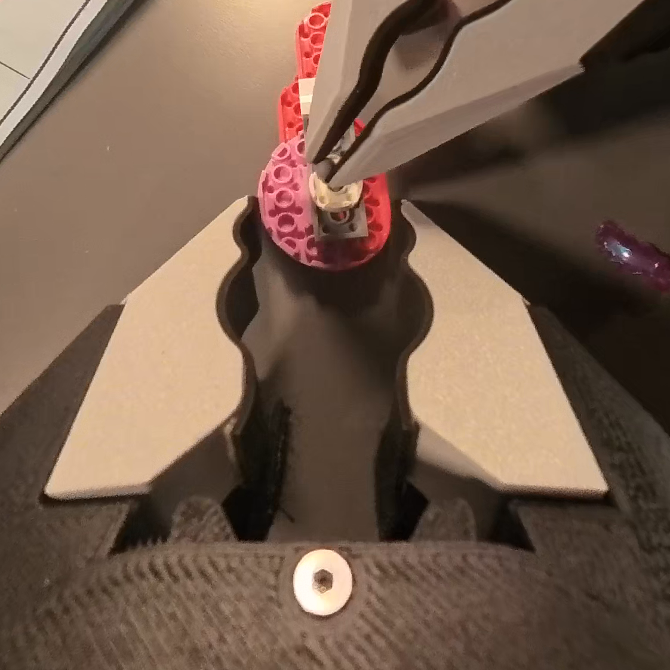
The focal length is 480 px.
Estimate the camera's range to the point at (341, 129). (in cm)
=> 11.6
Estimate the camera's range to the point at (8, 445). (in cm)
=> 7.1
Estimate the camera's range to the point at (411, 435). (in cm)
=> 7.5
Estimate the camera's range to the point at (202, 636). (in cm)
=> 5.2
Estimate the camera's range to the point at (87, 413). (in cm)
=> 7.5
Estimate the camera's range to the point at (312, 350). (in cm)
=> 14.6
